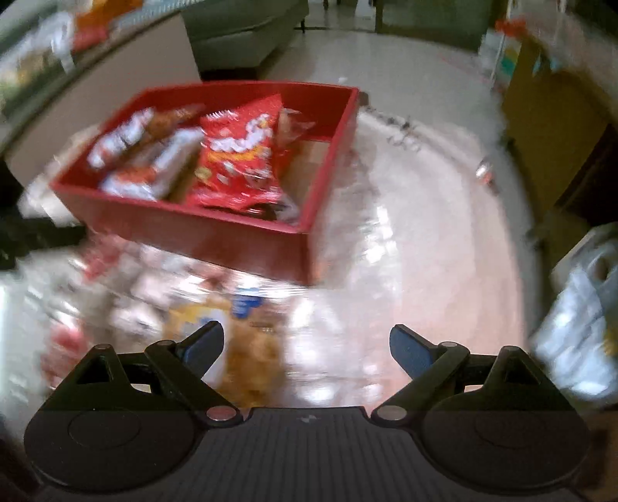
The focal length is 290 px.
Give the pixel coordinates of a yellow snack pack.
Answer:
(247, 340)

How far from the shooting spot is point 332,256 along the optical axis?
225 mm

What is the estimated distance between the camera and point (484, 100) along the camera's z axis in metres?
0.852

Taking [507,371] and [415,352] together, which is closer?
[507,371]

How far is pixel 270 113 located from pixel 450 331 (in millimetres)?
218

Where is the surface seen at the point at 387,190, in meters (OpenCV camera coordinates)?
(0.073, -0.066, 0.258)

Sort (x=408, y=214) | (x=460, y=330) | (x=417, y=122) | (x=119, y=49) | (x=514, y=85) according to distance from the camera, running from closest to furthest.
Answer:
(x=460, y=330) < (x=408, y=214) < (x=417, y=122) < (x=119, y=49) < (x=514, y=85)

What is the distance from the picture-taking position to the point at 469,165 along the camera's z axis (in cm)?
27.7

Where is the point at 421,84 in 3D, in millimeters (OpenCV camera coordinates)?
(432, -681, 895)

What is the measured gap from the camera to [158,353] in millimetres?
81

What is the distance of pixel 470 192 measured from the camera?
25.6 cm

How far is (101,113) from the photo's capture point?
38.9 centimetres

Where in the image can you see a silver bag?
(579, 321)

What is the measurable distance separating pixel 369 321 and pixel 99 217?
0.254 metres

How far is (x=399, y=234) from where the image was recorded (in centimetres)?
23.3

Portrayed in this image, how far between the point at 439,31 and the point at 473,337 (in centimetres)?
180.4

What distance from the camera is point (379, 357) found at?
0.186 m

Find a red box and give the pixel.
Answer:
[216,236]

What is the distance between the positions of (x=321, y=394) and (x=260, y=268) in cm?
9.8

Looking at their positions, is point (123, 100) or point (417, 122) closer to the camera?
point (417, 122)

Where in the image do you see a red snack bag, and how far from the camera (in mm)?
(240, 155), 205 mm
